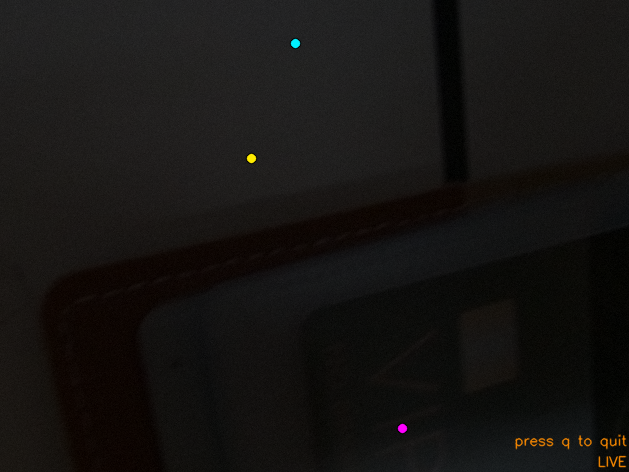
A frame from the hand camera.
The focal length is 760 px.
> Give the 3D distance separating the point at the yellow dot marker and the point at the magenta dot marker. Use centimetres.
roughly 3.8 cm
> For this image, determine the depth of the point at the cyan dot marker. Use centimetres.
It's roughly 9.6 cm from the lens.
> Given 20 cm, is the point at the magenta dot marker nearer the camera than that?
yes
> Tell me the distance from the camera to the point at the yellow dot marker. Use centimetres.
About 9.5 cm.
